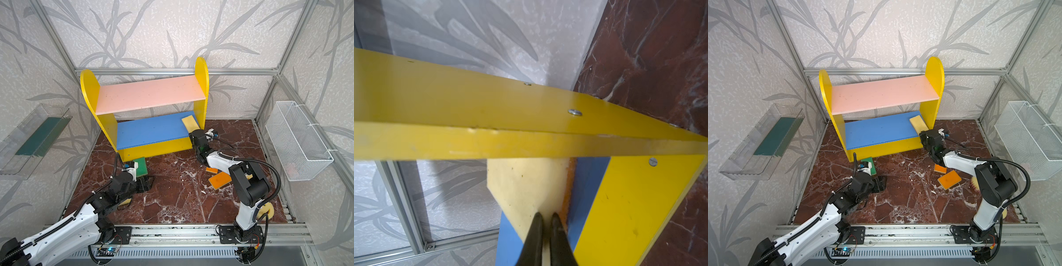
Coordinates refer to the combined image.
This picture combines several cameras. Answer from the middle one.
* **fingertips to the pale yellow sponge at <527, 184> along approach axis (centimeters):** 1.2
